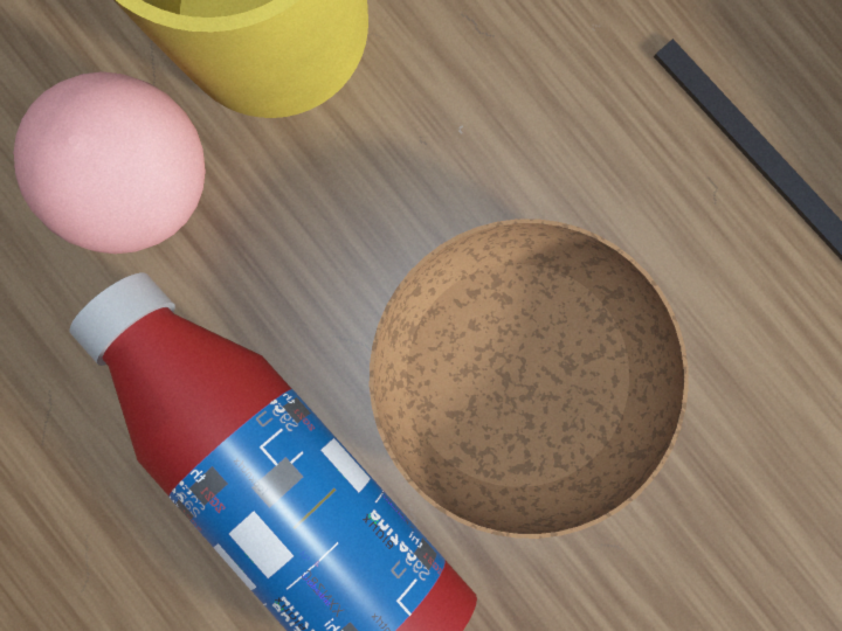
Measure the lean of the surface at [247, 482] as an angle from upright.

Roughly 86°

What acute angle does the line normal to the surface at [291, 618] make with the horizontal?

Roughly 48°

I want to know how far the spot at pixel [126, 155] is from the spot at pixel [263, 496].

Roughly 10.6 cm

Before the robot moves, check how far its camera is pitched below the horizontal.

Roughly 87°

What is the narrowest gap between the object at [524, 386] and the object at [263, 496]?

Roughly 0.8 cm

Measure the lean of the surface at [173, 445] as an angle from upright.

Roughly 72°

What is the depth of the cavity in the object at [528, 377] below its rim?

Roughly 2.8 cm

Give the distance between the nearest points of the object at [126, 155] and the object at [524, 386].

Roughly 7.0 cm

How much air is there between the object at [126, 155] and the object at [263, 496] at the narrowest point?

Roughly 0.8 cm

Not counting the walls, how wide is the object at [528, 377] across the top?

Roughly 9.7 cm

